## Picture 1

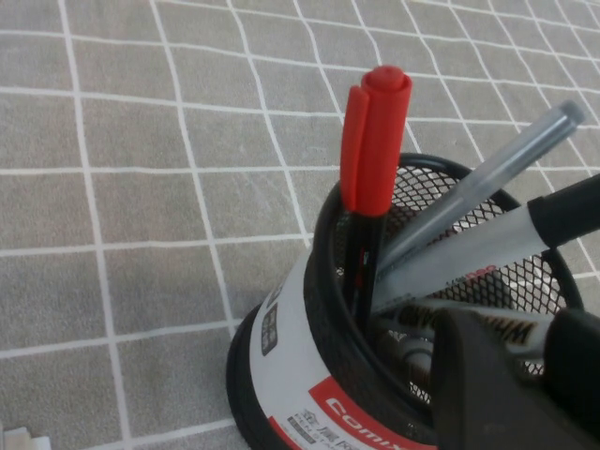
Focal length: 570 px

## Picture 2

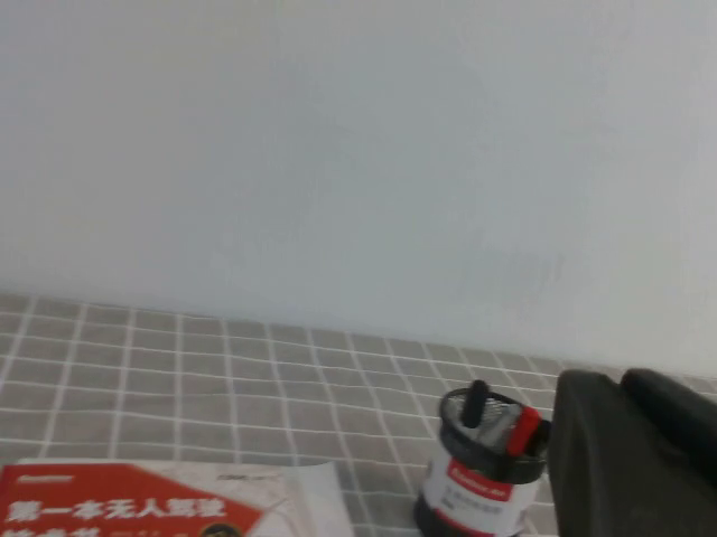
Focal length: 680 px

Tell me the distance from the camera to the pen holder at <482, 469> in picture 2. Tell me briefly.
The depth is 48.2 cm.
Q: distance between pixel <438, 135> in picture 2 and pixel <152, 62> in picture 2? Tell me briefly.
Approximately 29.8 cm.
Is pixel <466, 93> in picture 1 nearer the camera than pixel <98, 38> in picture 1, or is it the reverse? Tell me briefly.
Pixel <98, 38> in picture 1 is closest.
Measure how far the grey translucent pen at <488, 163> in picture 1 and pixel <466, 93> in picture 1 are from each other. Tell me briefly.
24.7 cm or so.
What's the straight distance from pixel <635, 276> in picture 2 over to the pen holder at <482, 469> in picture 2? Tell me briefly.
Close to 48.6 cm.
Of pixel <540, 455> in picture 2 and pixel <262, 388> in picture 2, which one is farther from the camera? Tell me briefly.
Pixel <262, 388> in picture 2 sits farther back.
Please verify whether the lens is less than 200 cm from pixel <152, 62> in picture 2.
Yes.
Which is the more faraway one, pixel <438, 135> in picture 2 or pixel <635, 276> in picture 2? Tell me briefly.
Pixel <635, 276> in picture 2.
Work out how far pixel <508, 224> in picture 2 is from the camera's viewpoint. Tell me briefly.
It's about 79.7 cm away.
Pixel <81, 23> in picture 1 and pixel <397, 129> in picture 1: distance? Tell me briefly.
They're about 22.6 cm apart.
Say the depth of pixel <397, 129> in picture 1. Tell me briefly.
Around 14.4 cm.
